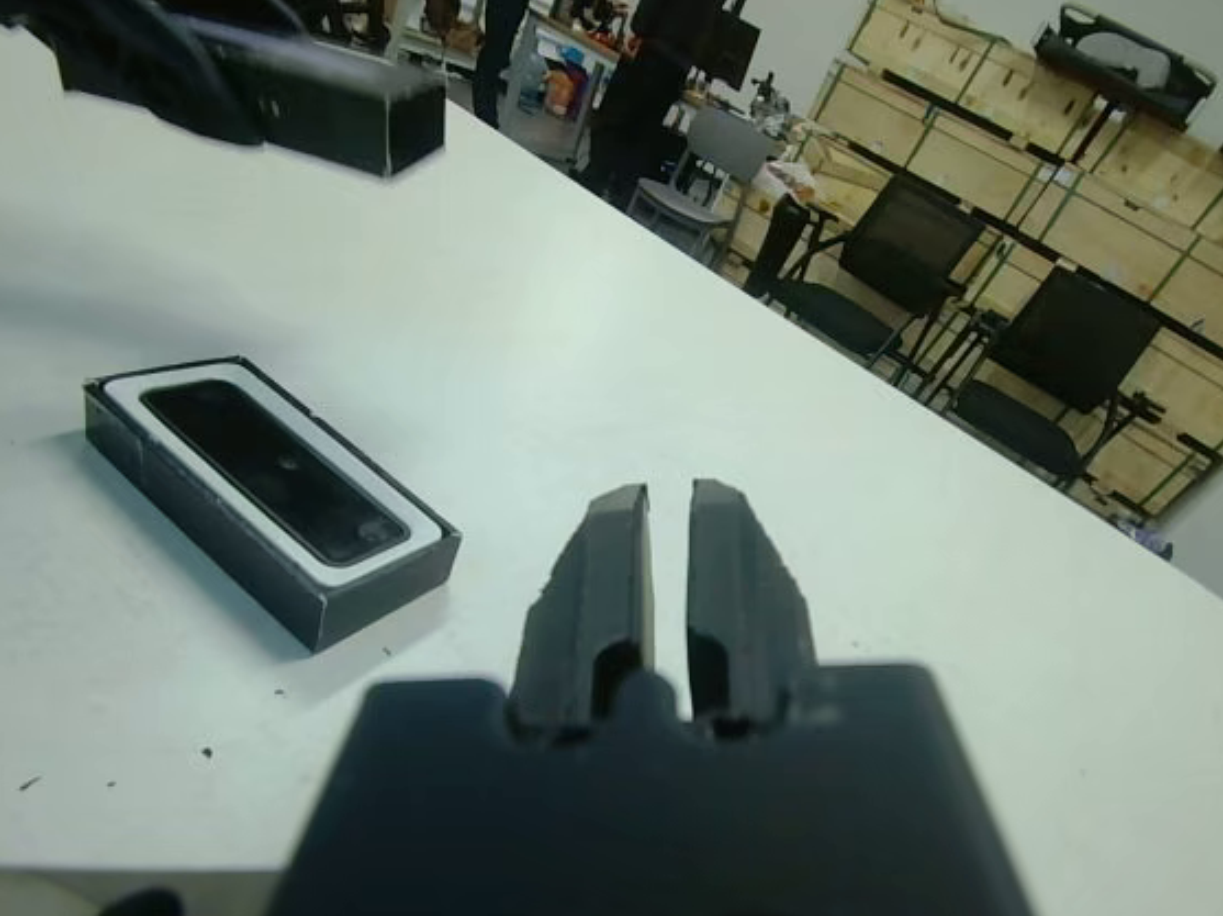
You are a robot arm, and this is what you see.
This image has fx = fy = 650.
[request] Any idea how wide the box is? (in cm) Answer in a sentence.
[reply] In reality, the box is 5.4 centimeters wide.
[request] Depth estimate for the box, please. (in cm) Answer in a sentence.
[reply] The camera is separated from the box by 17.8 centimeters.
